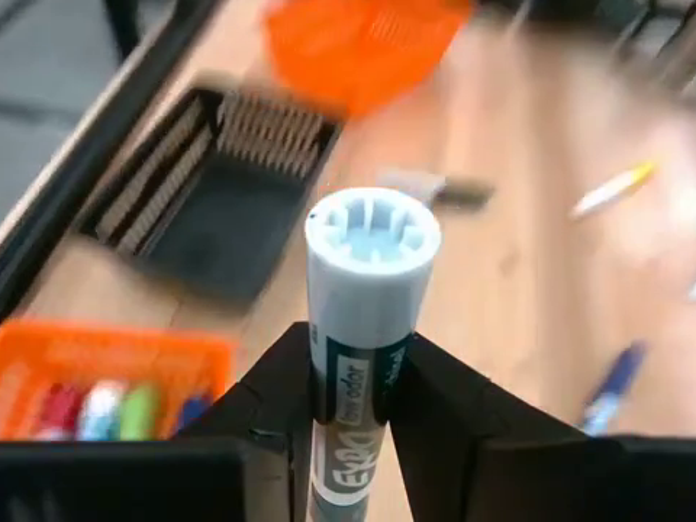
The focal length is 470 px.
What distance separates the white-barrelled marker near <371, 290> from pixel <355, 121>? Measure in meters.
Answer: ~0.350 metres.
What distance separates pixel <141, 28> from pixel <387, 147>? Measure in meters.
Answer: ~0.285 metres.
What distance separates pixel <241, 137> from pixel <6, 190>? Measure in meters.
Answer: ~1.436 metres.
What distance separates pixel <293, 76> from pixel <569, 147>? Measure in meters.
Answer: ~0.238 metres.
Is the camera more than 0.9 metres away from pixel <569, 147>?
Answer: No.
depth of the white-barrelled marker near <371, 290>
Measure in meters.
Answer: ~0.065 metres.
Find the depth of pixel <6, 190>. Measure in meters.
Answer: ~1.381 metres.
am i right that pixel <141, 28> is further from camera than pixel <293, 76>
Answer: Yes.
